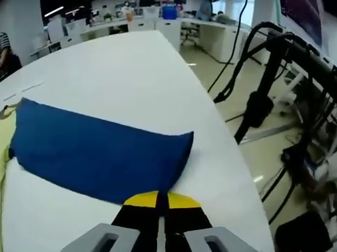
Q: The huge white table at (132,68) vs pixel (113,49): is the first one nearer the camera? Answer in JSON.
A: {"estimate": true}
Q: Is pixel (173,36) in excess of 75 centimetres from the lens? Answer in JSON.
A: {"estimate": true}
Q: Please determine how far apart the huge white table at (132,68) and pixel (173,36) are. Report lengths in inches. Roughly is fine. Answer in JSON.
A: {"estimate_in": 80}
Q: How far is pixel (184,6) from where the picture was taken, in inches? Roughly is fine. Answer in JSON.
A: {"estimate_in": 131}
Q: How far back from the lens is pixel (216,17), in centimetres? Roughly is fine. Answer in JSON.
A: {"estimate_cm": 229}
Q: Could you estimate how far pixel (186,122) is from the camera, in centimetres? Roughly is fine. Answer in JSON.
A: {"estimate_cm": 19}
